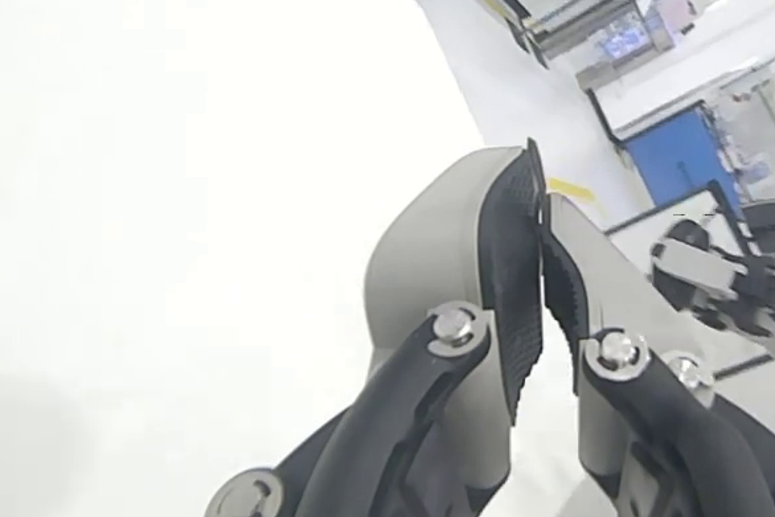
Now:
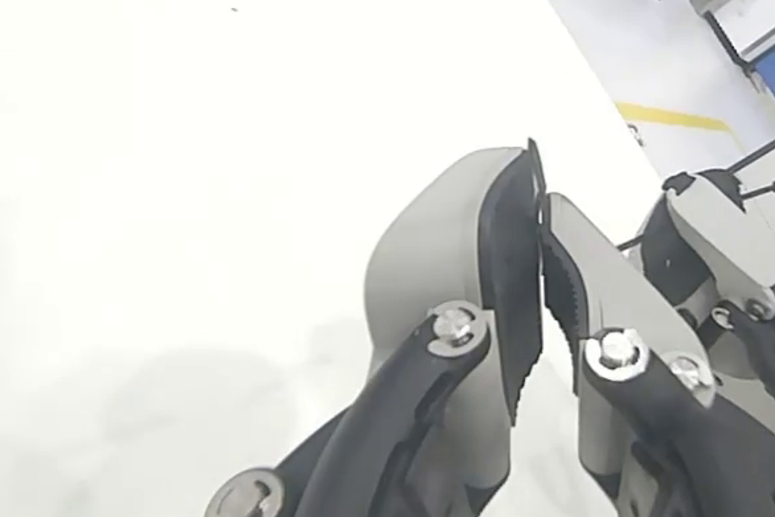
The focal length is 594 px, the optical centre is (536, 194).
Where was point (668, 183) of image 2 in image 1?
hidden
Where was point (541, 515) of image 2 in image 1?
out of view
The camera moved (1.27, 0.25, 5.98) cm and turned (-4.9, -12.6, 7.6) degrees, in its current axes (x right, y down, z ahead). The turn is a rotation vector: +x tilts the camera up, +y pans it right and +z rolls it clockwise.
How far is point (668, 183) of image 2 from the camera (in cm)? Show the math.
In image 1: hidden, so can't triangulate
Depth ≈ 20.6 cm
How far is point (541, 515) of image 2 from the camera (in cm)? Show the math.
In image 1: out of view, so can't triangulate
Depth ≈ 27.2 cm
